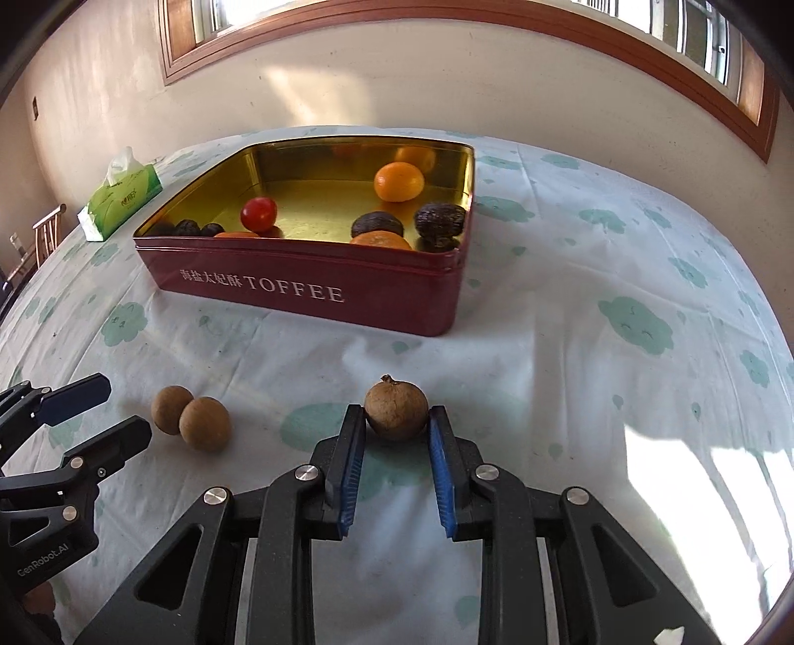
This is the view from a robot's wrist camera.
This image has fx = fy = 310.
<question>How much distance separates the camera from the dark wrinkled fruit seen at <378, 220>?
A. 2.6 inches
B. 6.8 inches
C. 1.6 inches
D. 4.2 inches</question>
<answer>B</answer>
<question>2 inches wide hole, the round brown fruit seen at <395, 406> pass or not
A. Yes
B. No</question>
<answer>A</answer>
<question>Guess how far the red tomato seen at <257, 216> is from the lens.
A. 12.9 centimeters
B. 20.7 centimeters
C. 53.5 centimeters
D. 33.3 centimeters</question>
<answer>B</answer>
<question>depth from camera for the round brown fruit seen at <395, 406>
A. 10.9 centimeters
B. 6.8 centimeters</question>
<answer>A</answer>
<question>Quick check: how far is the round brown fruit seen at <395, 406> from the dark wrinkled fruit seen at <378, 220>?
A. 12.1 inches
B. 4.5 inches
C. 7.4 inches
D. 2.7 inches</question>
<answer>B</answer>
